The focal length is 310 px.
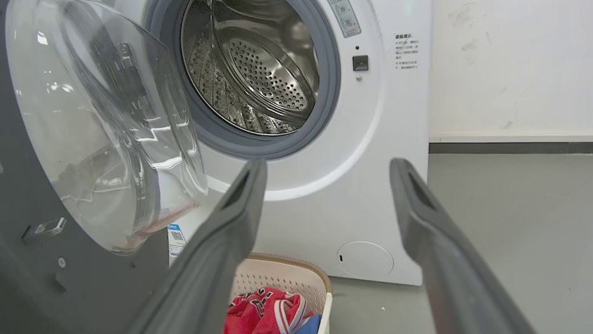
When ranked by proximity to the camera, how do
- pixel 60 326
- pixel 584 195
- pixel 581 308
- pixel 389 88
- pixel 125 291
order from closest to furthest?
pixel 60 326, pixel 125 291, pixel 389 88, pixel 581 308, pixel 584 195

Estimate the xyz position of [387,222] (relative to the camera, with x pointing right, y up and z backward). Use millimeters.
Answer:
(164, -101, -565)

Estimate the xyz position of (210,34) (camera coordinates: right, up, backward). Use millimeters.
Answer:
(-243, 375, -890)

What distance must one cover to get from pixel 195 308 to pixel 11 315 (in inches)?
7.56

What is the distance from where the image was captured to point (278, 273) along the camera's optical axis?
2.023ft

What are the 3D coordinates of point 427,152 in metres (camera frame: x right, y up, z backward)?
(0.201, 0.022, -0.469)

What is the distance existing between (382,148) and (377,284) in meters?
0.36

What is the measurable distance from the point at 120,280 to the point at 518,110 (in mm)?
1104

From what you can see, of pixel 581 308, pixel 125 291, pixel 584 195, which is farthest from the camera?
pixel 584 195

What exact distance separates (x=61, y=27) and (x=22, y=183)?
156mm

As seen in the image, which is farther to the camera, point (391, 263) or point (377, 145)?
point (391, 263)

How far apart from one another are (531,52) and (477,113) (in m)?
0.23

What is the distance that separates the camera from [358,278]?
673 mm

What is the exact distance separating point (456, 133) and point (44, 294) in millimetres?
1103

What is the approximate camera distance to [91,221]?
26.5 centimetres

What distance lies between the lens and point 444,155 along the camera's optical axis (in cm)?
107.1

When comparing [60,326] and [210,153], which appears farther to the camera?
[210,153]

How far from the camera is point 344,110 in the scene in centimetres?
49.3

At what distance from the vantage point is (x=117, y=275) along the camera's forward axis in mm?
287

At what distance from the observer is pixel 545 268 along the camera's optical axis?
637 millimetres

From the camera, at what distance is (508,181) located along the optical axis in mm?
891

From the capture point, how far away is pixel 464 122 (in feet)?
3.29

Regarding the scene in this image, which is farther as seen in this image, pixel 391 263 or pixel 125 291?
pixel 391 263
